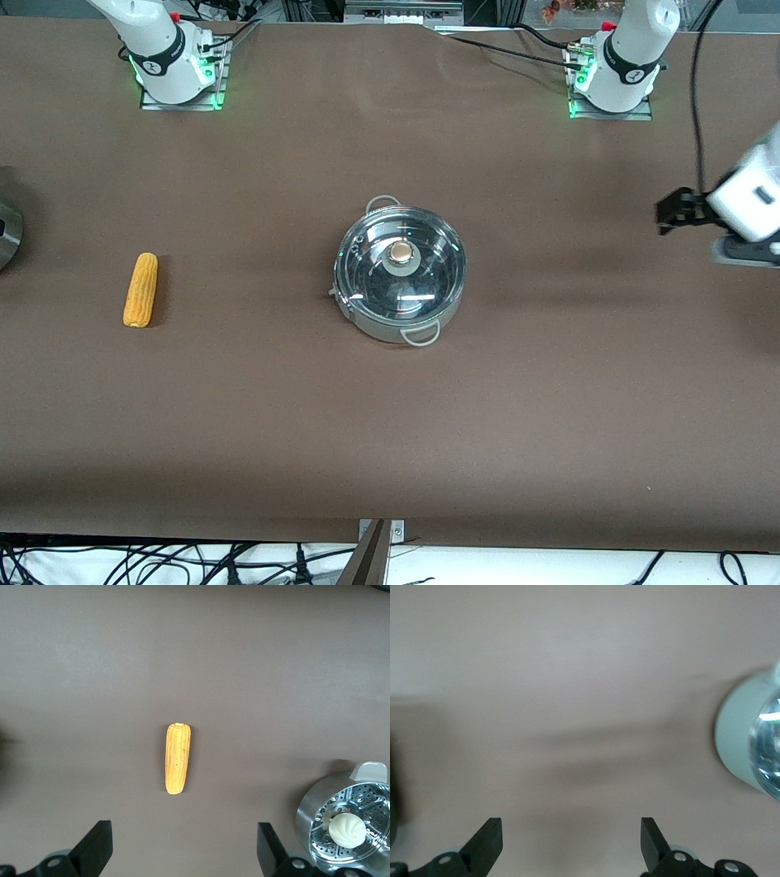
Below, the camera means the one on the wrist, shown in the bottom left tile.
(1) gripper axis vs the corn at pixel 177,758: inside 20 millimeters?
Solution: no
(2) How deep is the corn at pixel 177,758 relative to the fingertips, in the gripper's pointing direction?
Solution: about 358 millimeters
